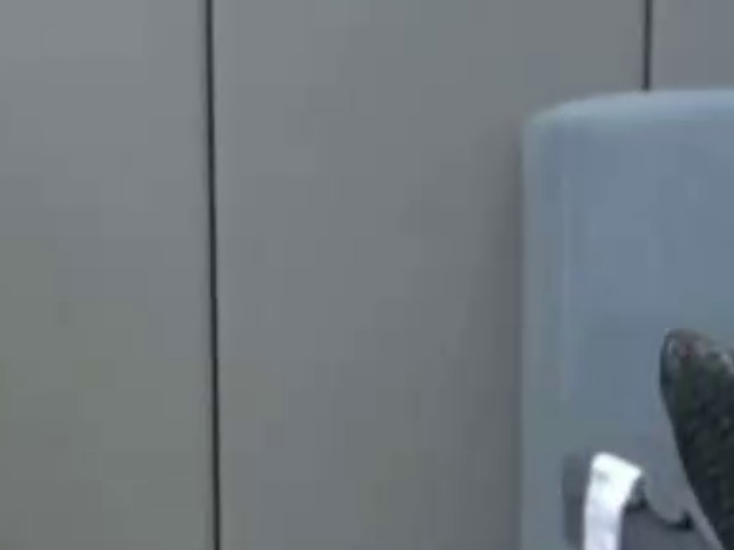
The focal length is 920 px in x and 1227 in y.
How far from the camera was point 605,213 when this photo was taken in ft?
3.48

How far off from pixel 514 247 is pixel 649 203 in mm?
197

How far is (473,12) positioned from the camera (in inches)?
46.98

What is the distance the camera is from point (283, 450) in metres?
1.19

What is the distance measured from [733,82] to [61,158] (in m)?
0.84

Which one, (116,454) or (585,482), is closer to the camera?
(585,482)

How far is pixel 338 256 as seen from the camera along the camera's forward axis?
1.19 metres

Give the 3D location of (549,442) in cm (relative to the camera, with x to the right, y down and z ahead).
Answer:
(19.9, 14.5, 109.6)

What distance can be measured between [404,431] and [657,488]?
0.45m

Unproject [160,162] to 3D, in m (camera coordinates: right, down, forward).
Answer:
(-0.259, -0.105, 1.138)

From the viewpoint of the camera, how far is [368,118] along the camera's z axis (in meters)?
1.18

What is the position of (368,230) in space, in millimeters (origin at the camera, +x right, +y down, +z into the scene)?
(-4, -40, 1190)

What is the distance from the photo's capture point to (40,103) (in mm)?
1108

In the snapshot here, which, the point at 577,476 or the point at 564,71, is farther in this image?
the point at 564,71

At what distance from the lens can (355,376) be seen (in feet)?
3.94

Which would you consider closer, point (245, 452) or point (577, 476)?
point (577, 476)

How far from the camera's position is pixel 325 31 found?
45.78 inches

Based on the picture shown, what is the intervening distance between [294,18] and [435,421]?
0.42 metres

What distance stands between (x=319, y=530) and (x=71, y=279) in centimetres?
40.2

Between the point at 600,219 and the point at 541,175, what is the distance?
90 millimetres

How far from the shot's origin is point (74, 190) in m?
1.12
